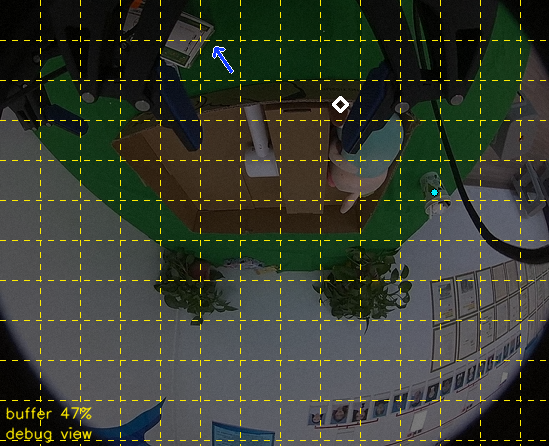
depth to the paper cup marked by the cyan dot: 14.0 inches
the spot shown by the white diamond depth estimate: 8.5 inches
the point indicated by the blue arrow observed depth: 8.5 inches
